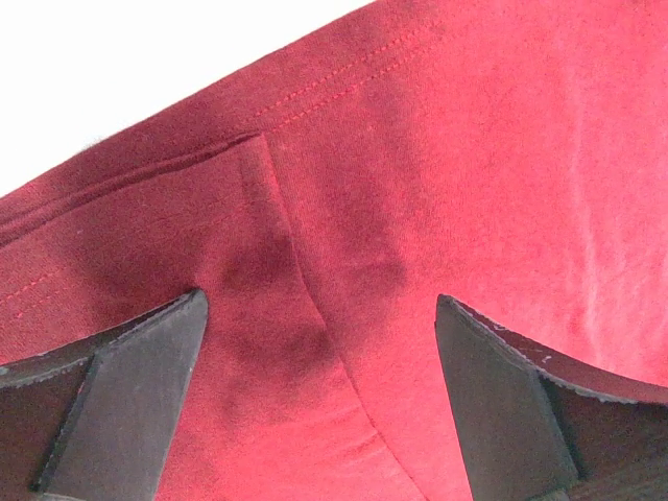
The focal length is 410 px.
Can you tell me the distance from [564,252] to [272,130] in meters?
0.161

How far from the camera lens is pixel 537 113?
6.32 inches

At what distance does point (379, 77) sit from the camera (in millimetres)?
133

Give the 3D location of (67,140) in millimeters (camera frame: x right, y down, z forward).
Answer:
(-73, -31, 112)

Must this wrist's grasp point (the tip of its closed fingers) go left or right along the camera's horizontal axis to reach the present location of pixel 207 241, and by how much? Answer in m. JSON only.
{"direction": "left", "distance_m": 0.037}

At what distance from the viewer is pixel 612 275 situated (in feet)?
0.763

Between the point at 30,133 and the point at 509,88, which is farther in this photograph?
the point at 509,88

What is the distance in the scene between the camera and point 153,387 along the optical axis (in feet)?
0.364

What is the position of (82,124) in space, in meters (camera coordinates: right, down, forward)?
(-0.069, -0.035, 0.111)

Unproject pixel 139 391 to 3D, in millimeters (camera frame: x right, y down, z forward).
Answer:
(-49, 35, 103)

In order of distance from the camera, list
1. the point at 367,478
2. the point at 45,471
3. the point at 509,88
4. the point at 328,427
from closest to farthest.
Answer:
the point at 45,471 → the point at 509,88 → the point at 328,427 → the point at 367,478

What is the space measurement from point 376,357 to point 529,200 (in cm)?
9.9

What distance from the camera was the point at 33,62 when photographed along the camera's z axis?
10.1 centimetres

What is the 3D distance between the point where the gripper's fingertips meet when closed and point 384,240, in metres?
0.037

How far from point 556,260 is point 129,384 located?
198 mm

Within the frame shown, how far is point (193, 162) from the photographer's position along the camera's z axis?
12.6cm

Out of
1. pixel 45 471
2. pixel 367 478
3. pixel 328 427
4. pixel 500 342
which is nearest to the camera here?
pixel 45 471

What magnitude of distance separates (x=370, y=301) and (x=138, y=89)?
11.2 centimetres

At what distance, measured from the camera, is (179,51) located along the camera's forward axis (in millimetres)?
110

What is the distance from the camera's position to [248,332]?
6.23 inches

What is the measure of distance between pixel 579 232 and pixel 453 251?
0.078 m

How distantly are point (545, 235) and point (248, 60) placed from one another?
0.156 meters

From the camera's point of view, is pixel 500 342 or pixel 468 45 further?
pixel 468 45

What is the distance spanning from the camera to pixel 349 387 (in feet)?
0.617

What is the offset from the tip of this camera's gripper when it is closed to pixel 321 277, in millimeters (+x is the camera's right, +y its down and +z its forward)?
(2, -8, 10)

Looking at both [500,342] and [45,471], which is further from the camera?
[500,342]

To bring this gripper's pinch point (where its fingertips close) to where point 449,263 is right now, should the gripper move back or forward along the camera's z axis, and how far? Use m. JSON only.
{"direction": "forward", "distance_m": 0.030}
